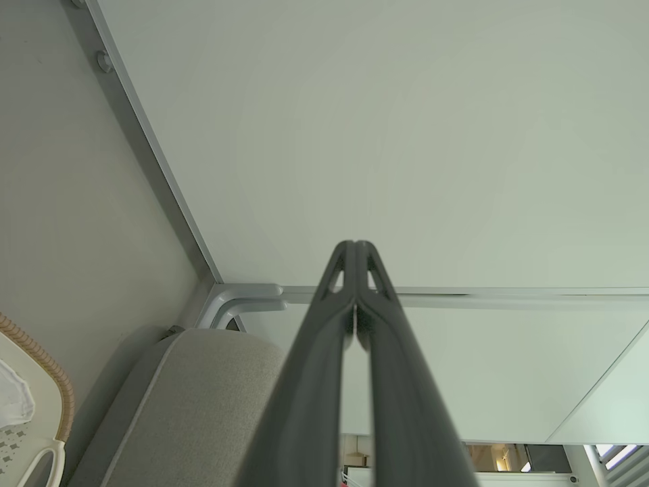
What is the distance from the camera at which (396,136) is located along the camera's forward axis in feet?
2.04

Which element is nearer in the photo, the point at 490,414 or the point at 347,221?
the point at 347,221

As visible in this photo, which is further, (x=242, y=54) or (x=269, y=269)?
(x=269, y=269)

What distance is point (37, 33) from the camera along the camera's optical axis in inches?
21.64

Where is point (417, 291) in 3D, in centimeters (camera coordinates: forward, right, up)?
(83.6, 24.2, -12.3)

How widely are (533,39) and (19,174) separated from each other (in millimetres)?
829

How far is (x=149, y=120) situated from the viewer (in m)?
0.66

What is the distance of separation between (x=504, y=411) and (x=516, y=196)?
85.3 cm

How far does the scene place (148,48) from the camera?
58.5 centimetres

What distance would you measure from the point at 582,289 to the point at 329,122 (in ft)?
2.42

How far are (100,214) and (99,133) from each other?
0.16 metres

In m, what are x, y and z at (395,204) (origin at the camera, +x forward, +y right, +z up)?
(0.705, 0.153, 0.084)

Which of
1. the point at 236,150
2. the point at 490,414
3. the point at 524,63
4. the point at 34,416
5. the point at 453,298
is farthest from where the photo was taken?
the point at 490,414

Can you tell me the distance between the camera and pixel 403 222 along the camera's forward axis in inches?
28.68

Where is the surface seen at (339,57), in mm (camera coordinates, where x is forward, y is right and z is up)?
(559, 25, 312)

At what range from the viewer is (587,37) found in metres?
0.49

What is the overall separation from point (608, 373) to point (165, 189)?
4.308ft

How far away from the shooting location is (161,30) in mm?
566

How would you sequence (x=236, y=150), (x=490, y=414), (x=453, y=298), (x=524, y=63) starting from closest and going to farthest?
(x=524, y=63) < (x=236, y=150) < (x=453, y=298) < (x=490, y=414)

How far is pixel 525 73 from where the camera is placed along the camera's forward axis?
0.53 m

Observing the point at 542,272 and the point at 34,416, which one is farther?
the point at 542,272

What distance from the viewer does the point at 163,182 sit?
74.1cm

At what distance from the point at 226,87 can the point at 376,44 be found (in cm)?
27.2
